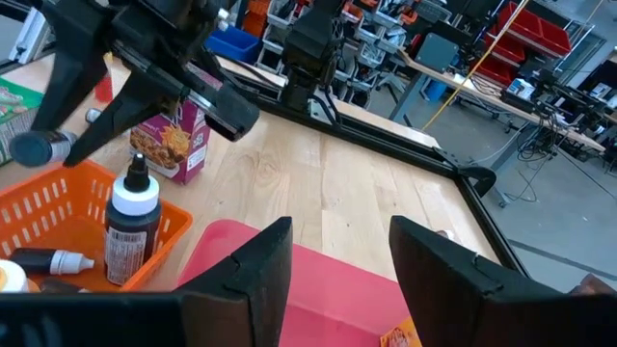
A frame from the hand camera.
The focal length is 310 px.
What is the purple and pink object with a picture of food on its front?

It is a box of packaged food.

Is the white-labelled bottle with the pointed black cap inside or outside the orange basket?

Inside

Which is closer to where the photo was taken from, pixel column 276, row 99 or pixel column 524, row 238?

Pixel column 276, row 99

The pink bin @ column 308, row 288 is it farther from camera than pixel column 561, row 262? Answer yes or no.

No

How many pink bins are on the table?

There is one pink bin on the table.

